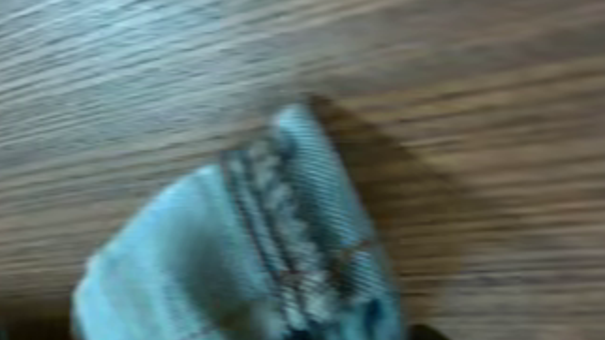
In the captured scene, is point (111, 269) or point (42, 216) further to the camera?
point (42, 216)

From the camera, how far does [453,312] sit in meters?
0.119

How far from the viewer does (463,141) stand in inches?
4.05

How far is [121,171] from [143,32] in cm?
3.3

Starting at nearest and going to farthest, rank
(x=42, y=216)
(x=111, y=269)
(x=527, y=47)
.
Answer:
(x=527, y=47) → (x=111, y=269) → (x=42, y=216)

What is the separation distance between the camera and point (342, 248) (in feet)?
0.330

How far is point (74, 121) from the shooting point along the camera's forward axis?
0.408 feet

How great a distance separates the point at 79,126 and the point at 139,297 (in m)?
0.039

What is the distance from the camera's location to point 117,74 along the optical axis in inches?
4.55

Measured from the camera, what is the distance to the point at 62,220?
0.139m

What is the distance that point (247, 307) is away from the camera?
102 millimetres

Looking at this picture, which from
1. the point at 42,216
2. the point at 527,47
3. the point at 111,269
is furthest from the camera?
the point at 42,216

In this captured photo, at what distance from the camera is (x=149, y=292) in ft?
0.361

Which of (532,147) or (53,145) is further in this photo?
(53,145)

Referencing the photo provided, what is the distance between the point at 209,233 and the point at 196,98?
26 mm

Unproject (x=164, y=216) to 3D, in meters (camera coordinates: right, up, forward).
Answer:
(-0.026, -0.009, 0.111)

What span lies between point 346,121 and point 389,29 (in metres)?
0.018

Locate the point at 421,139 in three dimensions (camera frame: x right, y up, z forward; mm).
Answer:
(19, 5, 105)

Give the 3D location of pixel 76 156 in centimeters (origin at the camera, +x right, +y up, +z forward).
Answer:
(-5.0, 0.3, 12.9)

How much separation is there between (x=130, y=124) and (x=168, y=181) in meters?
0.014

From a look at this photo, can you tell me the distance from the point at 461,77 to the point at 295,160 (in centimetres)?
2.9

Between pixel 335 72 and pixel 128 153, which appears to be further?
pixel 128 153

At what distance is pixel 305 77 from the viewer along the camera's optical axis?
0.105 m
